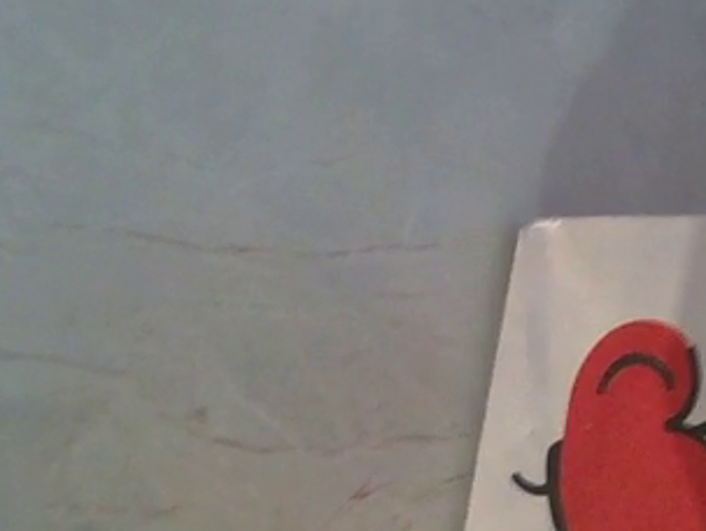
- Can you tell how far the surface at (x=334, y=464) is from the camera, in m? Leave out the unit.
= 0.117
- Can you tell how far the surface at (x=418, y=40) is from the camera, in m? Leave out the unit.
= 0.123
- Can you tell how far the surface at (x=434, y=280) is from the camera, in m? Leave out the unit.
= 0.124
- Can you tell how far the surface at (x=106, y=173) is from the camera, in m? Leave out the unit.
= 0.102
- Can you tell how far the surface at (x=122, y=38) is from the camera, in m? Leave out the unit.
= 0.103
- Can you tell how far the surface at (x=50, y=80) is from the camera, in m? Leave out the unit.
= 0.099
